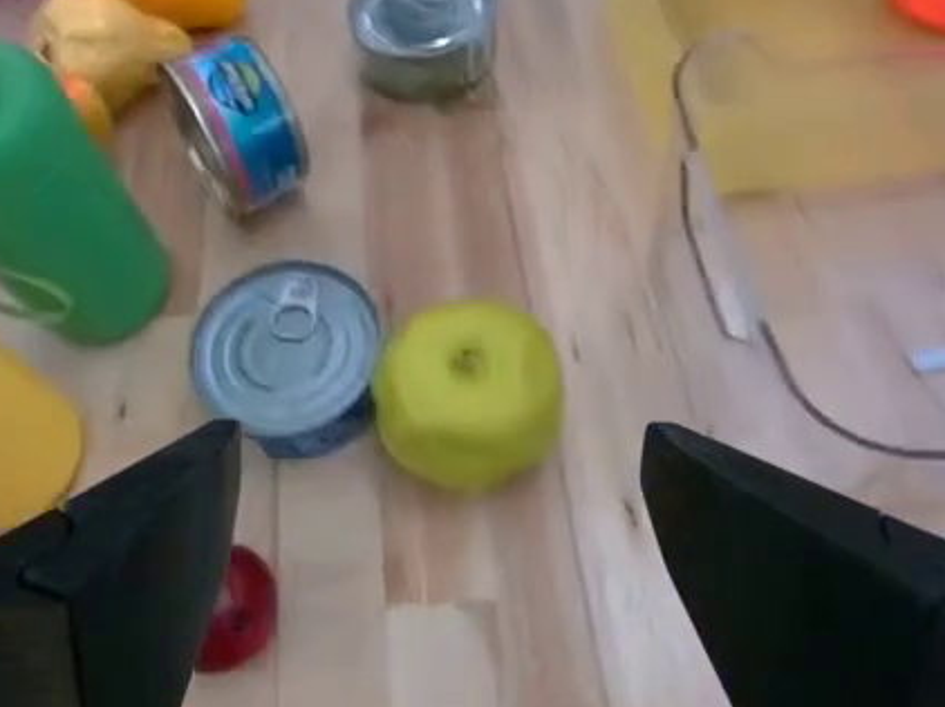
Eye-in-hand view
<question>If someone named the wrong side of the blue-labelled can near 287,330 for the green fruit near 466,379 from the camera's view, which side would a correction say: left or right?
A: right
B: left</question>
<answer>A: right</answer>
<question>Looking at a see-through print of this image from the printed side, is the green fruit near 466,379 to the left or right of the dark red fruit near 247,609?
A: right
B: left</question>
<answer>A: right</answer>
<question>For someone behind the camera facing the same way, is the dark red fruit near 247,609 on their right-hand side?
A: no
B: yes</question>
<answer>A: no</answer>
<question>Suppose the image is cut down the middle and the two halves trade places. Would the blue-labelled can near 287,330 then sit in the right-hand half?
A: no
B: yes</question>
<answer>B: yes</answer>
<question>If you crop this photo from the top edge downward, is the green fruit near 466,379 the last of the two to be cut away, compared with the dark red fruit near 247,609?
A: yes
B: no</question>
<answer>B: no</answer>
